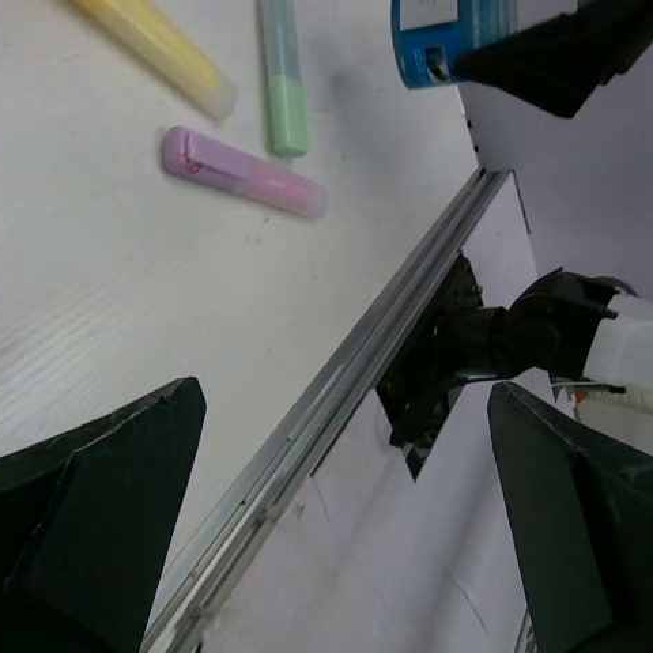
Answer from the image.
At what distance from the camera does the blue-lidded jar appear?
Looks like 32.4 cm.
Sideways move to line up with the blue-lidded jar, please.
Roughly 4.2 cm right.
